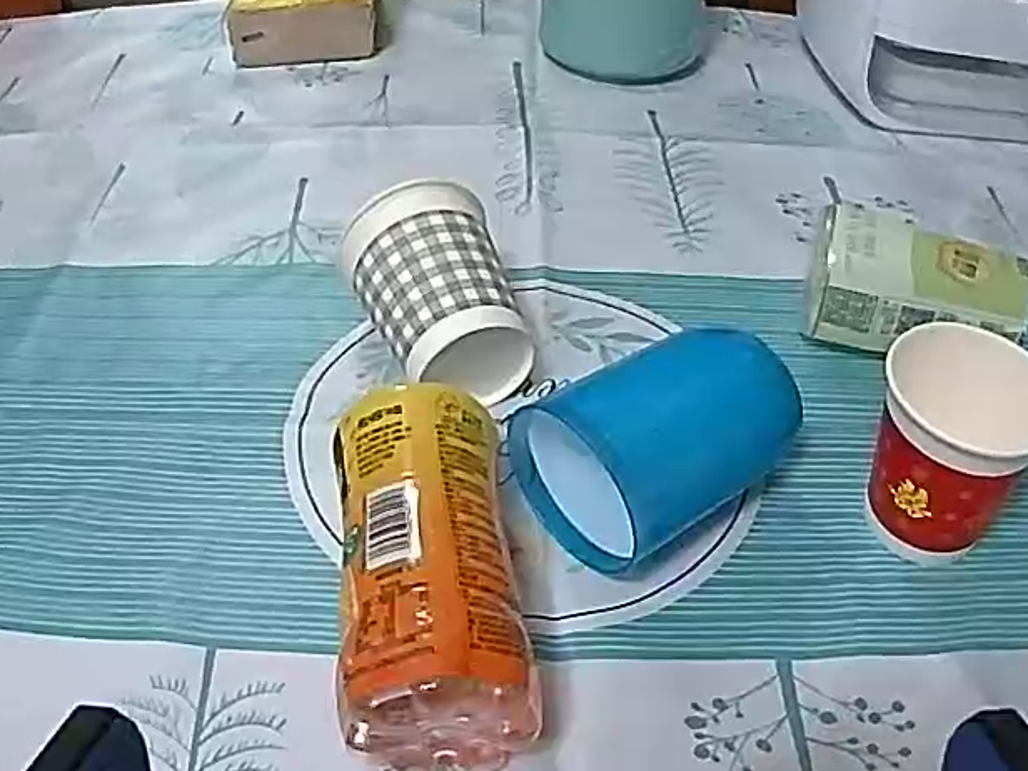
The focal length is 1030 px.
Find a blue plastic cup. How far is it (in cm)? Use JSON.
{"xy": [626, 456], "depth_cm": 35.1}
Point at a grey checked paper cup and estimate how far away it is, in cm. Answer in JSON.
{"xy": [423, 267], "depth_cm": 41.7}
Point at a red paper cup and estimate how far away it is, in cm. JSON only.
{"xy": [970, 403], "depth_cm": 36.4}
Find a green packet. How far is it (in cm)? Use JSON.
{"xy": [886, 276], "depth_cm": 43.8}
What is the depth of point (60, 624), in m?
0.354
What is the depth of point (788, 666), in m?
0.359
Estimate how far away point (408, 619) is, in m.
0.296
